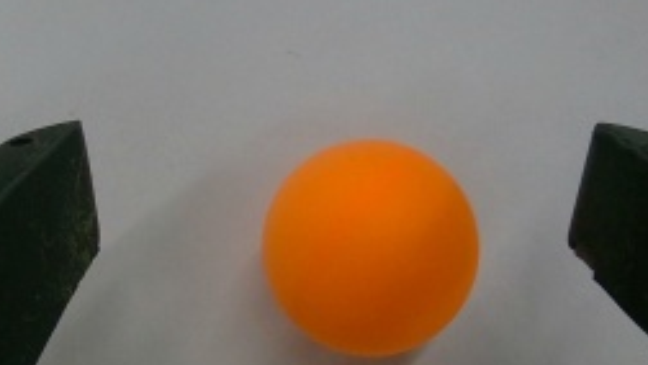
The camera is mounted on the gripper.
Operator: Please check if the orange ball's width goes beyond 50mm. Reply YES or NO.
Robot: NO
